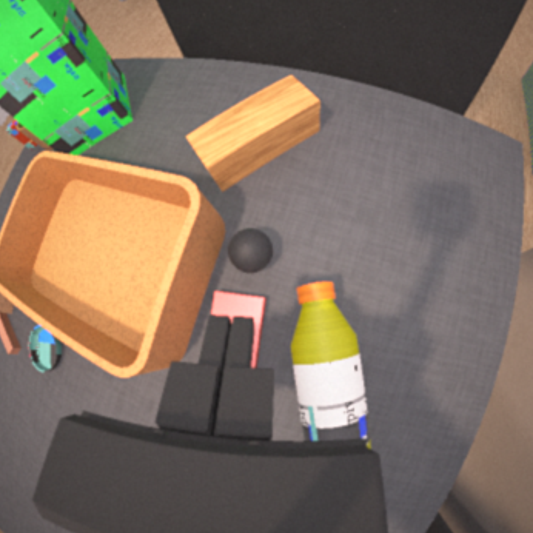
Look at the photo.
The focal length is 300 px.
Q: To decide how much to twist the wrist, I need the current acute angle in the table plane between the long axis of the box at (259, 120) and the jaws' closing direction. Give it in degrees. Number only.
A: 36
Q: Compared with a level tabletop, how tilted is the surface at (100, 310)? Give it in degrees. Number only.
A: 0
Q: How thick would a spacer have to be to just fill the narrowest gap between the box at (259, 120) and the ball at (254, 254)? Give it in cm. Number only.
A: 5.6
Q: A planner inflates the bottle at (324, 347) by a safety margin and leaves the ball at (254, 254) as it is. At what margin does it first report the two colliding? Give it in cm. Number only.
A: 3.4
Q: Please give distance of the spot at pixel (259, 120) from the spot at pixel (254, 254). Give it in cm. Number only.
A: 12.4
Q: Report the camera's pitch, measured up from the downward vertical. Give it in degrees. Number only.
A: 14
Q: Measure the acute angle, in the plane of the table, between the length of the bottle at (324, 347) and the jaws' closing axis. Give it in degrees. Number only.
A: 80
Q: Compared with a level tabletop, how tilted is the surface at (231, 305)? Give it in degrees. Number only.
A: 0
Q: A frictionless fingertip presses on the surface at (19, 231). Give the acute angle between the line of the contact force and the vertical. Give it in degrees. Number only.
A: 90
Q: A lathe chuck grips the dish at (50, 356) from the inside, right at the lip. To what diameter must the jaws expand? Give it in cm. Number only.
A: 5.3
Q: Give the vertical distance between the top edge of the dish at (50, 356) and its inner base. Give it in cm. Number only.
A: 1.0
